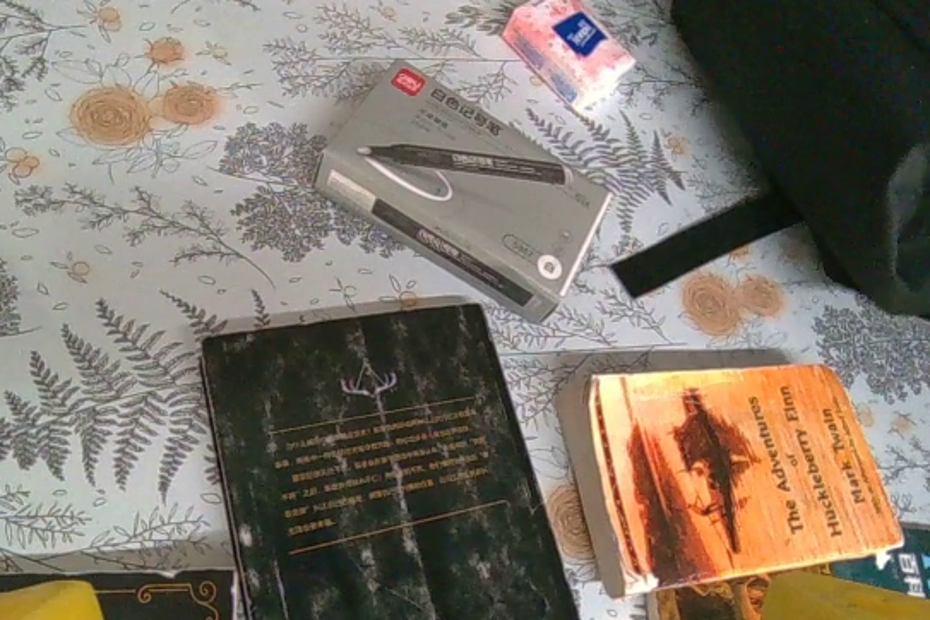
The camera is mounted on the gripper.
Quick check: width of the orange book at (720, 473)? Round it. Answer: My estimate is 0.11m.
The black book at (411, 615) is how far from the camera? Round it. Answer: 0.29m or so.
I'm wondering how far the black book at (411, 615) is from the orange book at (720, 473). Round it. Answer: I get 0.17m.
